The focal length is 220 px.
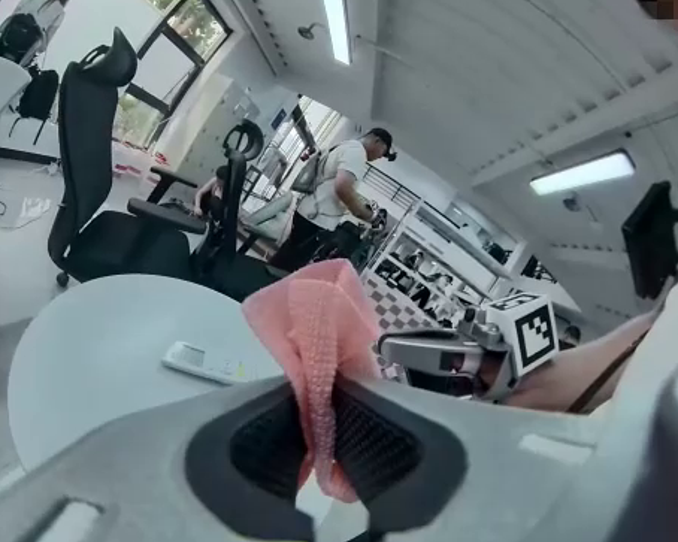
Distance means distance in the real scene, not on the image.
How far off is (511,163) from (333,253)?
2.646 meters

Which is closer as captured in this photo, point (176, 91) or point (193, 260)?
point (193, 260)

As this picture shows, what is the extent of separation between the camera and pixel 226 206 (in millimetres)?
841

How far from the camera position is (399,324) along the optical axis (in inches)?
66.49

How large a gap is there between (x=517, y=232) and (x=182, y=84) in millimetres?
5806

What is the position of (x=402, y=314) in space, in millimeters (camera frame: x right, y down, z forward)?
(485, 330, 1688)

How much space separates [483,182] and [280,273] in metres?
3.376

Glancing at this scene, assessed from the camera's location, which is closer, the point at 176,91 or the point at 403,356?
the point at 403,356

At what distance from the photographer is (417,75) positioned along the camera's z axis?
6.803 ft

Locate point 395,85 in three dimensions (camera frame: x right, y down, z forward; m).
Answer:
(0.787, -2.434, 2.440)

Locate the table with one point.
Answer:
(82, 350)

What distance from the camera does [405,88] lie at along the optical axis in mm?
2394

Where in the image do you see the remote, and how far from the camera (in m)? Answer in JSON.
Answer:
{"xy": [206, 362], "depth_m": 0.313}

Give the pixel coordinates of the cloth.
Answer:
[324, 333]

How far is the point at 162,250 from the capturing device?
0.842 m

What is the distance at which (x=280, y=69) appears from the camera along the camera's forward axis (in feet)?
10.822

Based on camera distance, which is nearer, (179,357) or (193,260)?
(179,357)

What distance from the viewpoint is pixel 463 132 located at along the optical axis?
8.167 ft

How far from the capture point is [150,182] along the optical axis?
2370 mm

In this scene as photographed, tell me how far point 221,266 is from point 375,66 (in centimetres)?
295.9
